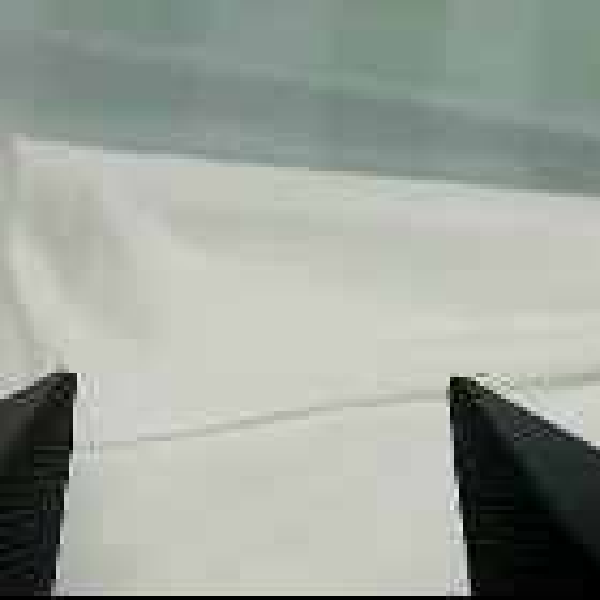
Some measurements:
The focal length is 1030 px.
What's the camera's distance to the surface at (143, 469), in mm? About 243 mm.
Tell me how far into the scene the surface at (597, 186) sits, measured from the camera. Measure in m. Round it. About 0.33 m.
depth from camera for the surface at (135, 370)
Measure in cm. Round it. About 24 cm.
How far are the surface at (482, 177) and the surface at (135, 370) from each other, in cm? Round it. About 12 cm.
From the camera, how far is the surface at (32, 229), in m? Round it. About 0.22 m.
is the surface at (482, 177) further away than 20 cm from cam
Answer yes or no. Yes.
